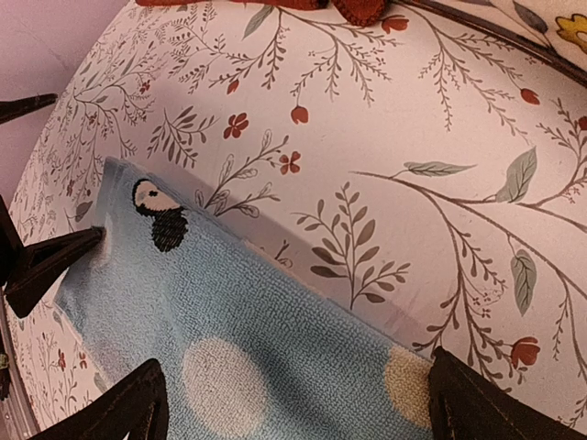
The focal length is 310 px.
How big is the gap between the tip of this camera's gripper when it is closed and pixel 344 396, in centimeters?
2.2

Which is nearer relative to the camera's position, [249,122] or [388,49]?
[388,49]

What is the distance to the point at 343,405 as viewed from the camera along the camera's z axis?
0.099m

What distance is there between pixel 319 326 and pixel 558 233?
3.85 inches

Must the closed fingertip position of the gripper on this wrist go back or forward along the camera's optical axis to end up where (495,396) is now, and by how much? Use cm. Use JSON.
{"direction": "back", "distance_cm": 3.4}

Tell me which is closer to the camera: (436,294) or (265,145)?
(436,294)

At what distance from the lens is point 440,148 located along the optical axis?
0.381 feet

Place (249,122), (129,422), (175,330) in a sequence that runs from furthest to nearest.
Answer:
1. (249,122)
2. (175,330)
3. (129,422)

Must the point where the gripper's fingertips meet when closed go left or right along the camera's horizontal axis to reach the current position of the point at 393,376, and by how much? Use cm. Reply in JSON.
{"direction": "right", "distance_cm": 3.3}

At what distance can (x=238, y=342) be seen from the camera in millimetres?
120

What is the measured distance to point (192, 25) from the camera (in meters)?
0.225

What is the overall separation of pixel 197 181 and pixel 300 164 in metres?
0.063

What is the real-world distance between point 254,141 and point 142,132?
10.9cm

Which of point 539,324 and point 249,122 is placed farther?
point 249,122

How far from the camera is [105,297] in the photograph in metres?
0.171

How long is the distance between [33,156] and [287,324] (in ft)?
1.598

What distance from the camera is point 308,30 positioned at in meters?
0.164

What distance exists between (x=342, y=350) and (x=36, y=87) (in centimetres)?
59.3

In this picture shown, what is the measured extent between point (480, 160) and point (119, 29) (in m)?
0.434

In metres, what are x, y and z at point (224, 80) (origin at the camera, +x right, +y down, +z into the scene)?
(-0.045, -0.088, 0.182)

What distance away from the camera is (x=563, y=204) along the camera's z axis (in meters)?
0.089

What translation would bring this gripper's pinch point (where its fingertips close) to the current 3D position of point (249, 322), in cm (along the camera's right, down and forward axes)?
(-2.0, -1.1, 2.6)

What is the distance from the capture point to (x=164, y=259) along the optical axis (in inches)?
5.77

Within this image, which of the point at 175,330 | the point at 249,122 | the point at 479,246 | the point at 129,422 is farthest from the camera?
the point at 249,122

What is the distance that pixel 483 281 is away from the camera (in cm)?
9.8

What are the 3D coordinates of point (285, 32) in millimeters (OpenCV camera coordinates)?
(-6, -115, 171)

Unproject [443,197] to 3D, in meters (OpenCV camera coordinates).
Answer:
(0.057, -0.008, 0.112)
